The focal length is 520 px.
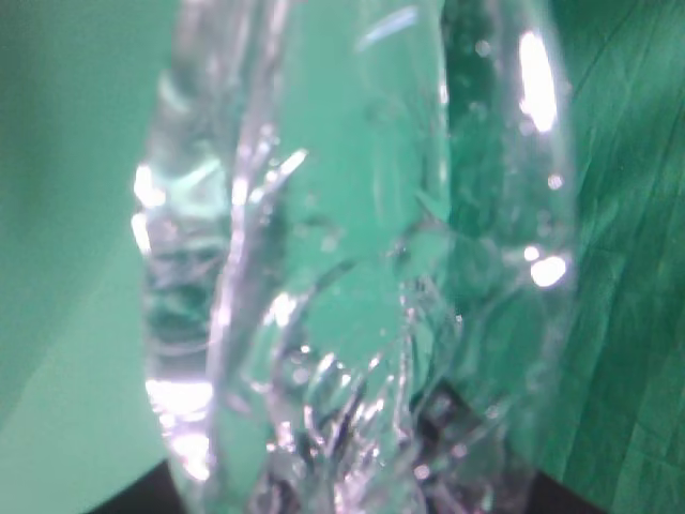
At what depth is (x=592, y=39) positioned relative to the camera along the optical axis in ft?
1.176

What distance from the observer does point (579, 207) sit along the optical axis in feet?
1.139

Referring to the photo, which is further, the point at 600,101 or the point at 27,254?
the point at 600,101

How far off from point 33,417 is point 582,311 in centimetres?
30.6

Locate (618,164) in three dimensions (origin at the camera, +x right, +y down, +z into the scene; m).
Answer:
(0.177, -0.048, 0.342)

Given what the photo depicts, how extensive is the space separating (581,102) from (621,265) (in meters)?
0.111

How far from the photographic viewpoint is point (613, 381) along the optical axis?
0.329 metres

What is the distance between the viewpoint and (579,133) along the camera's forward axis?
35.2 cm

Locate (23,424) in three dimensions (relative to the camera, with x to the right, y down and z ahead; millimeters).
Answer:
(-120, 70, 197)

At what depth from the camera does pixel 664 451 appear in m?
0.314

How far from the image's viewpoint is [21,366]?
0.194 metres

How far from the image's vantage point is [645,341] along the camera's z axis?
0.325 metres

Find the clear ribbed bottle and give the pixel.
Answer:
(353, 269)

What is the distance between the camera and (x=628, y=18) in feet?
1.157

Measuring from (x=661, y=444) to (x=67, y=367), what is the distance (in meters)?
0.324

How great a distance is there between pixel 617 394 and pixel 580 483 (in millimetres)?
60

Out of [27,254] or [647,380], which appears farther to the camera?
[647,380]
